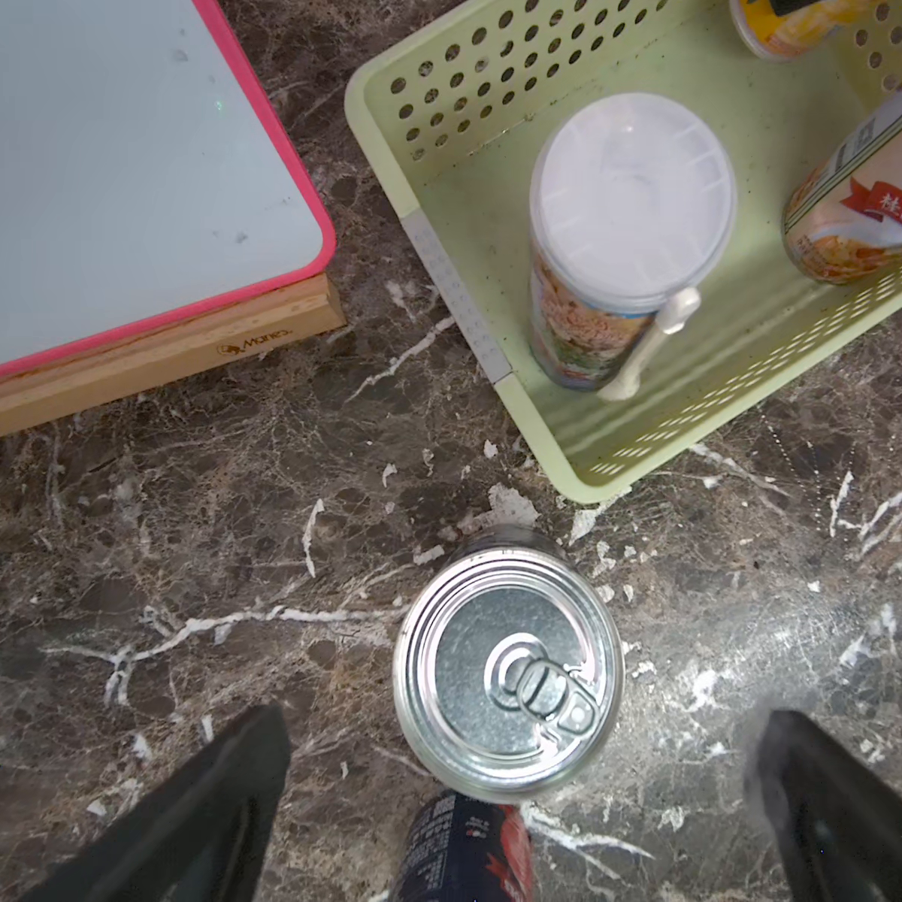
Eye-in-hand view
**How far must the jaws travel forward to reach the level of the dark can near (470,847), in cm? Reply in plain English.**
Moving straight along its axis, the tool tip reaches the level of the dark can near (470,847) after 7.2 centimeters.

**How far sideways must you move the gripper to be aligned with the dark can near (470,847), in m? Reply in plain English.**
The lateral shift required before the jaws line up with the dark can near (470,847) is 0.024 meters left.

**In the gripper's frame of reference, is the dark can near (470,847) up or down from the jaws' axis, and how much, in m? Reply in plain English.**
The up/down move of the end effector in its own frame that lines it up with the dark can near (470,847) is 0.179 meters down.

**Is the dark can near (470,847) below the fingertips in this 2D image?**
Yes.

